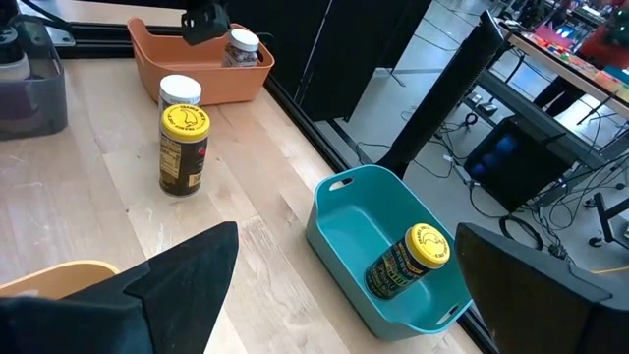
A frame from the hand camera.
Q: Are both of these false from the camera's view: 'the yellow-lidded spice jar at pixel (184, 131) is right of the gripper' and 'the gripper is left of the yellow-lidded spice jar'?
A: Yes
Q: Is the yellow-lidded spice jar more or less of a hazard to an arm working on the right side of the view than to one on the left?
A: Less
